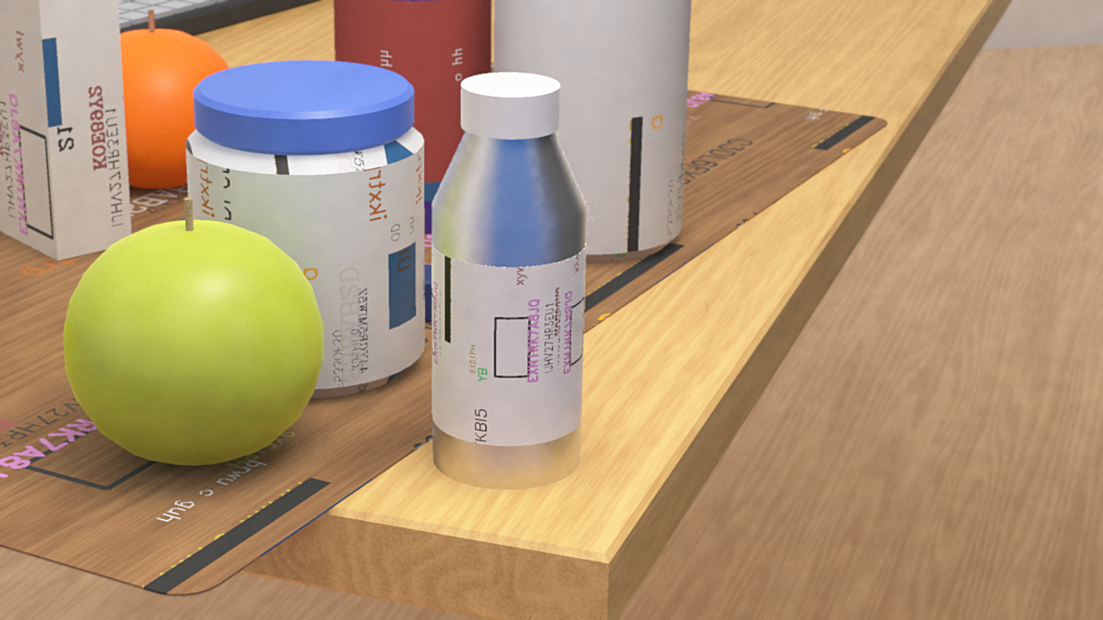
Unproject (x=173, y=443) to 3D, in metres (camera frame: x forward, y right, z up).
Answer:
(0.614, -0.115, -0.041)

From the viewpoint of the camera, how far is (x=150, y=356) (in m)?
0.601

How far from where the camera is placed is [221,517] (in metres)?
0.609

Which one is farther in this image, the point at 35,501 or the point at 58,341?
the point at 58,341

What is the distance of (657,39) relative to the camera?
80.4 centimetres

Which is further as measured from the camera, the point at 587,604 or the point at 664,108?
the point at 664,108

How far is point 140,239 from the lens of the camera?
624mm

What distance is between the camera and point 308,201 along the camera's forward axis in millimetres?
664

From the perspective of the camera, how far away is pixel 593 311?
781 millimetres

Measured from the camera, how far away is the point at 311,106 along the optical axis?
0.665 meters

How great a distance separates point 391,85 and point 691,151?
12.79 inches

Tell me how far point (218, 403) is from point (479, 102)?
0.120 m

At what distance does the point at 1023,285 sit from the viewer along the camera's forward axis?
299.0 cm

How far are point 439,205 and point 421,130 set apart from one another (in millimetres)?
239

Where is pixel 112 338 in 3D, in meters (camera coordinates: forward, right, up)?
(0.605, -0.132, -0.009)

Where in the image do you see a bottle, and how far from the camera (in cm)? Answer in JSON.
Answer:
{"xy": [507, 292], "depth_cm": 60.9}

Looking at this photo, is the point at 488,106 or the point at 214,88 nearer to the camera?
the point at 488,106

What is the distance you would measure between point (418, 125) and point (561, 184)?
248mm
